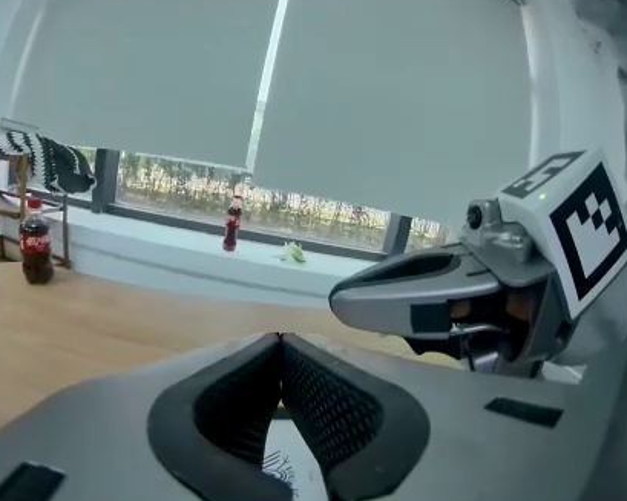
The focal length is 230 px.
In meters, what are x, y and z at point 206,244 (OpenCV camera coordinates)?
(-0.484, -0.021, 0.980)

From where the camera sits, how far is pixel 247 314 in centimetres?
43.1

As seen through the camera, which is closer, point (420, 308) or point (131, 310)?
point (420, 308)

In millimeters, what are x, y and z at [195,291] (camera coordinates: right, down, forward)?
(-509, 192, 932)

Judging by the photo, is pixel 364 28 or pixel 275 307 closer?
pixel 275 307

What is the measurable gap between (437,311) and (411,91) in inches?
53.97

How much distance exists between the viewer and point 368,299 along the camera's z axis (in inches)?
5.47

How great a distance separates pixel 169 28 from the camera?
73.7cm

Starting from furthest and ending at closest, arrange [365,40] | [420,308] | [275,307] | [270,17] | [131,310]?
[365,40]
[270,17]
[275,307]
[131,310]
[420,308]

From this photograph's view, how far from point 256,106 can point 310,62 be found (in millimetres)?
362

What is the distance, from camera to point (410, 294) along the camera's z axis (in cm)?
12.7

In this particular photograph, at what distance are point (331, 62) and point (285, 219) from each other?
881mm

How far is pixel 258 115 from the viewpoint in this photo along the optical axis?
3.192ft

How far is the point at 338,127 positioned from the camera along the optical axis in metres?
1.054

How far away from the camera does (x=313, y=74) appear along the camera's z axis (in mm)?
956

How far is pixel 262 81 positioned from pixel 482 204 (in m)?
1.162

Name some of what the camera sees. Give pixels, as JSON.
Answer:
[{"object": "bottle", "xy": [36, 244]}]

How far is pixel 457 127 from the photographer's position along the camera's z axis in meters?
1.157
